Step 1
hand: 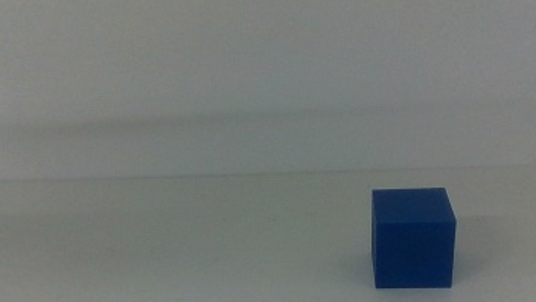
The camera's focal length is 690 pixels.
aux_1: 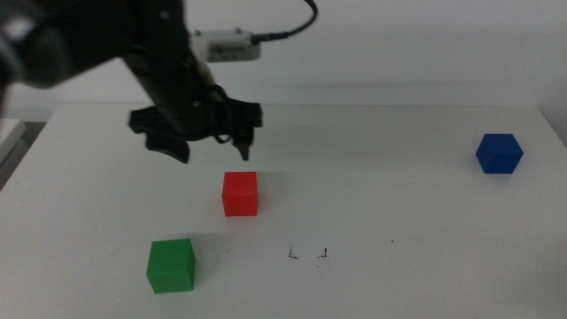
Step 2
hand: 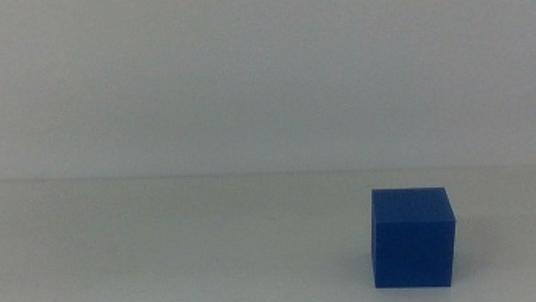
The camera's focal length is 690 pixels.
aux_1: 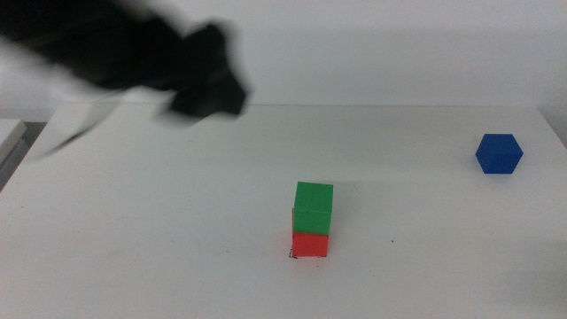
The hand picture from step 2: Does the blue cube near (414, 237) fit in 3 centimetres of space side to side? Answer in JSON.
{"result": false}

